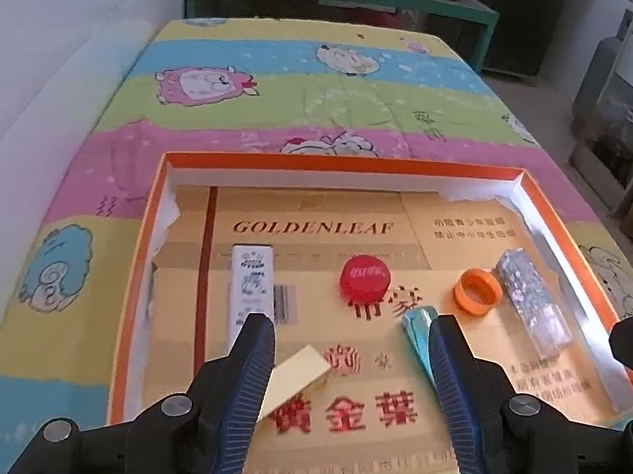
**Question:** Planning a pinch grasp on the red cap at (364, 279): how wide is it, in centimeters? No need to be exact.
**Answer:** For the red cap at (364, 279), the width is 3 centimeters.

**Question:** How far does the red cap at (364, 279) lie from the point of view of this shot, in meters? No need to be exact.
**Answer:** The camera sees the red cap at (364, 279) at a depth of 0.25 meters.

